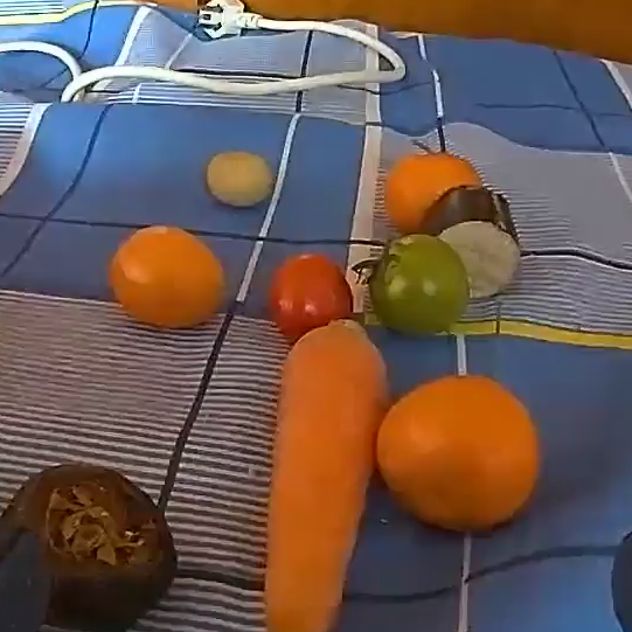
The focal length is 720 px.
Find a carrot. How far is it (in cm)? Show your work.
Location: (332, 391)
Opposite edges: (273, 480), (366, 489)
Span in the image = √((366 − 273)² + (489 − 480)²) = 93 px
Actual span ≈ 2.3 cm
Depth = focal length × actual span ÷ span in the image = 720 × 2.3 ÷ 93 = 17.8 cm
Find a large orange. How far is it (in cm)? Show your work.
Location: (456, 450)
Opposite edges: (376, 453), (537, 453)
Span in the image = 537 − 376 = 161 px
Actual span ≈ 3.9 cm
Depth = focal length × actual span ÷ span in the image = 720 × 3.9 ÷ 161 = 17.4 cm
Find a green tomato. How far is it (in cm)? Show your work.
Location: (416, 286)
Opposite edges: (419, 234), (419, 333)
Span in the image = 333 − 234 = 99 px
Actual span ≈ 3.3 cm
Depth = focal length × actual span ÷ span in the image = 720 × 3.3 ÷ 99 = 24.0 cm
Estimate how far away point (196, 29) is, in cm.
49.0
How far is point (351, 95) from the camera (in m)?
0.395
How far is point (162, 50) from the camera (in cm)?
44.0
